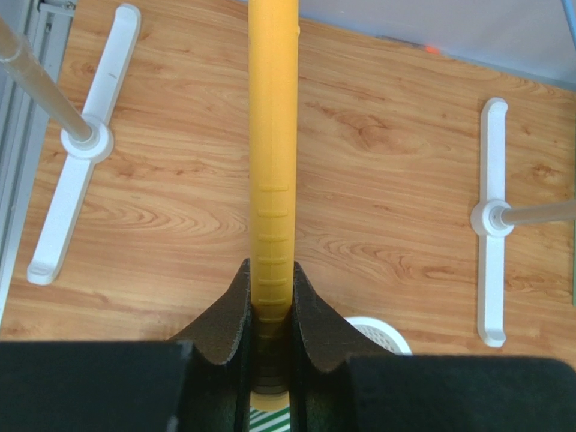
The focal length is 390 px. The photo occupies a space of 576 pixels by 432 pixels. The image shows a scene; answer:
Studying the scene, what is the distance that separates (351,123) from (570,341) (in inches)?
19.31

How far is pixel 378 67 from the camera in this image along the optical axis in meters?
0.602

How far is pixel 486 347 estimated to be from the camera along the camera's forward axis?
59.4cm

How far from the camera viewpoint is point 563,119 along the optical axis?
664 mm

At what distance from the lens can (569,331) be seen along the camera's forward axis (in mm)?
626

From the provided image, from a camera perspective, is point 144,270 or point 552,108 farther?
point 552,108

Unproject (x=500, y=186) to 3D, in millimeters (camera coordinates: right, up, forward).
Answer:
(323, 45, 601)

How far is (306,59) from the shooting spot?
578mm

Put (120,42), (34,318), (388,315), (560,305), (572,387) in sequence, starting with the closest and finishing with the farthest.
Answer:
(572,387), (34,318), (120,42), (388,315), (560,305)

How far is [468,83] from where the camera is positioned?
0.632 m

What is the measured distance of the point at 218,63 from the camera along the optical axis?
550mm

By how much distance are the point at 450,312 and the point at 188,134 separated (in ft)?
1.516

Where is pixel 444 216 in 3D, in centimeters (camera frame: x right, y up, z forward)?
(23.7, -0.2, 60.0)

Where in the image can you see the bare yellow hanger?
(272, 135)

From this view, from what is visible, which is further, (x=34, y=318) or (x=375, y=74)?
(x=375, y=74)

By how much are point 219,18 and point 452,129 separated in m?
0.391

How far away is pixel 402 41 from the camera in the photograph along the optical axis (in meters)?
0.620

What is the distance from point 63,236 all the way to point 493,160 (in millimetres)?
616
